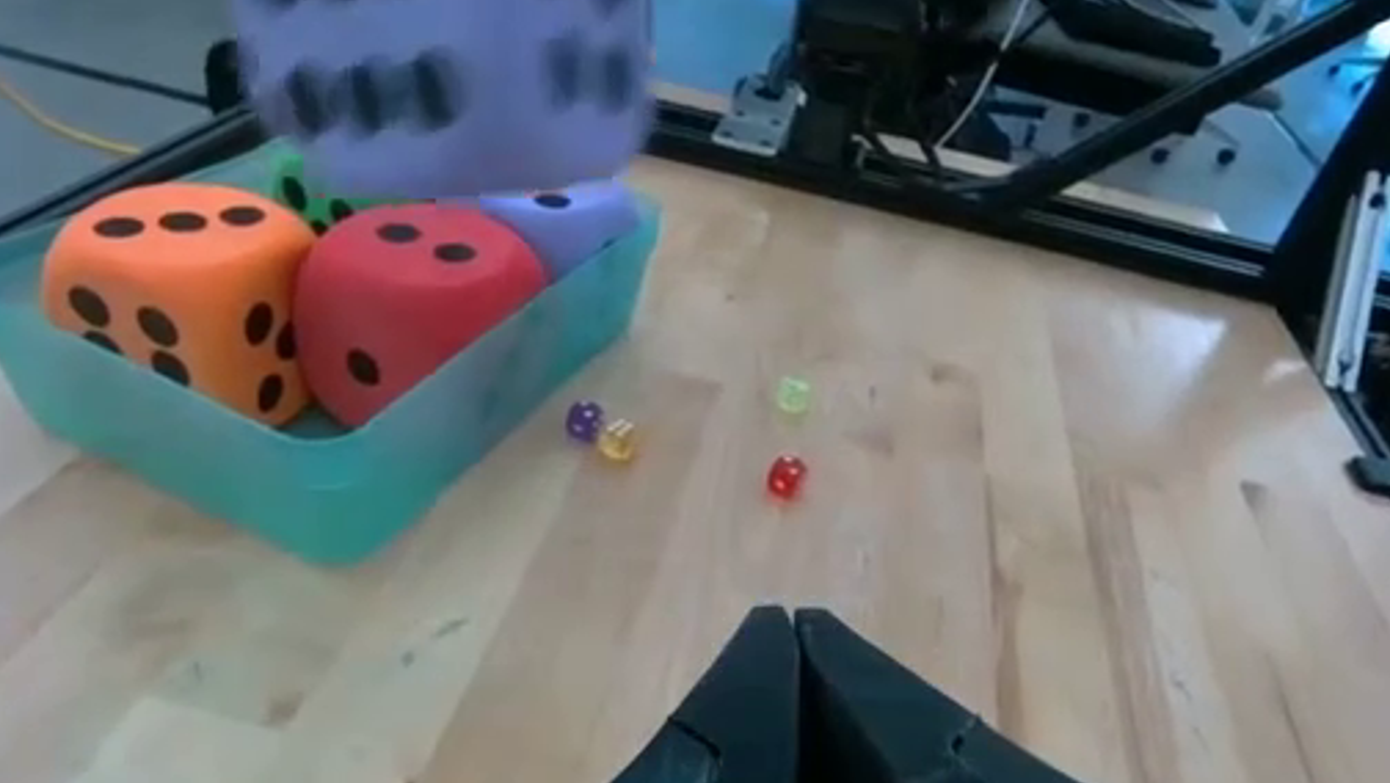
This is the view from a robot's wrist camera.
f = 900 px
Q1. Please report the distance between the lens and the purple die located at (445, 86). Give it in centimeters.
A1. 25.1 centimeters

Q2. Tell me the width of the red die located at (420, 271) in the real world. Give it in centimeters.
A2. 9.6 centimeters

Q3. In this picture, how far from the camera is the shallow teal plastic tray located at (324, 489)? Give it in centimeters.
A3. 30.1 centimeters

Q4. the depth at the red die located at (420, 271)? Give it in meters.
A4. 0.345 meters

